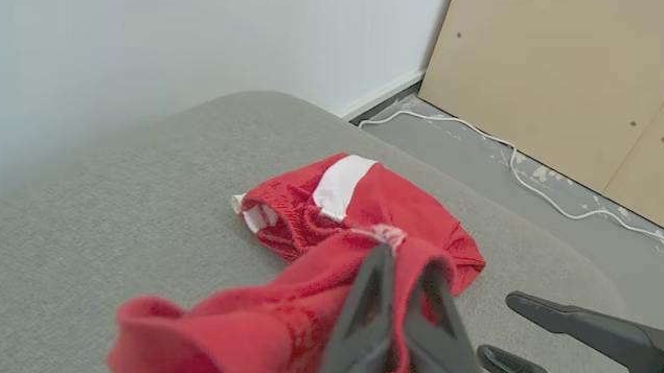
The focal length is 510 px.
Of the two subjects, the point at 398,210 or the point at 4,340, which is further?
the point at 398,210

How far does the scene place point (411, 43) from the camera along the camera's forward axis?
1251 mm

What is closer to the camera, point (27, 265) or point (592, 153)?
point (27, 265)

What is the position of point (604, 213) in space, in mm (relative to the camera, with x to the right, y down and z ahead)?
(685, 67, 1221)

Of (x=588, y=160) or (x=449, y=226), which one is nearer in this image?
(x=449, y=226)

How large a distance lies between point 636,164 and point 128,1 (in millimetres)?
1152

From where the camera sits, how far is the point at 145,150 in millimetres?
472

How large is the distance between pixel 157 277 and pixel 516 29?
1122mm

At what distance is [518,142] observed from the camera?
4.381 ft

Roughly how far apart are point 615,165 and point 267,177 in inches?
42.28

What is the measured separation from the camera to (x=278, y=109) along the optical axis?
1.968 feet

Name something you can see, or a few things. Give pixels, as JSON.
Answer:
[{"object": "white cable", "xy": [598, 212]}]

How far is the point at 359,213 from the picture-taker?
39.4 cm

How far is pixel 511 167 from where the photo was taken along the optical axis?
130.1cm

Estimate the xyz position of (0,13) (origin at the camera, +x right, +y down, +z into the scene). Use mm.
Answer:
(-276, -145, 457)

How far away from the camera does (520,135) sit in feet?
4.343

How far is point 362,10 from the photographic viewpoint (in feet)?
3.188

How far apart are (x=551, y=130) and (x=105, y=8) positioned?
1.077 metres
